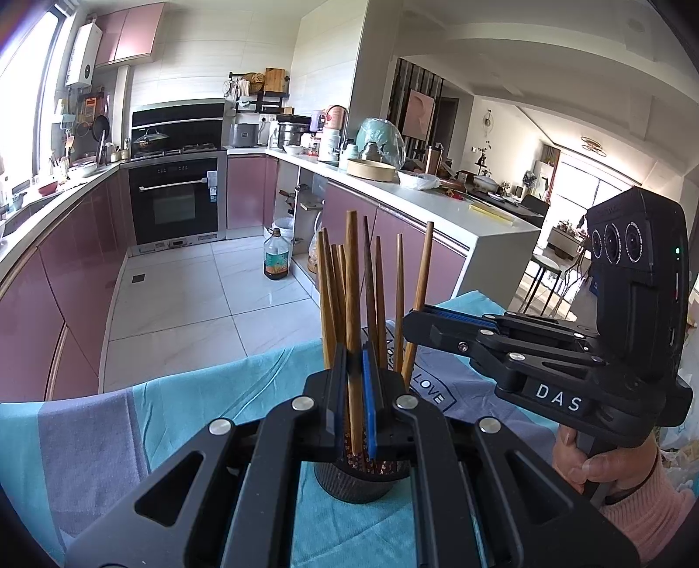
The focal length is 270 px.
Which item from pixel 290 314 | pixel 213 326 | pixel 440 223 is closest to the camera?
pixel 440 223

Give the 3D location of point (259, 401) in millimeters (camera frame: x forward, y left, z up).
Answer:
(250, 97, -125)

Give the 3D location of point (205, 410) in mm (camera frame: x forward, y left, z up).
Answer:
(222, 149, -131)

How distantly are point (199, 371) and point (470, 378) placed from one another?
0.34 metres

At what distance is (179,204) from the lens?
1655 mm

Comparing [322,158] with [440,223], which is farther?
[322,158]

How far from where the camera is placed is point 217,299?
4.641 feet

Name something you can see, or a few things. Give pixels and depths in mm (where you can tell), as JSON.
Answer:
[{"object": "tiled kitchen floor", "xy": [184, 297], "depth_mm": 1355}, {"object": "oil bottle", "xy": [275, 258], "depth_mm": 1620}, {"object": "dark mesh cup", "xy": [363, 479]}]

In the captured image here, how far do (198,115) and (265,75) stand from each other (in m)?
0.71

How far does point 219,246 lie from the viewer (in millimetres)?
1945

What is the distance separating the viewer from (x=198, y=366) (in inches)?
39.50

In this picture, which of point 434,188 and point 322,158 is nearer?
point 434,188

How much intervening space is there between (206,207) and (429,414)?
2159mm

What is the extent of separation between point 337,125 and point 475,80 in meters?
2.96

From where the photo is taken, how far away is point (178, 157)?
1468 millimetres

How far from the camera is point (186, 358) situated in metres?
1.02

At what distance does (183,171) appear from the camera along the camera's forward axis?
1544 millimetres

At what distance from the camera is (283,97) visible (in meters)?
2.02
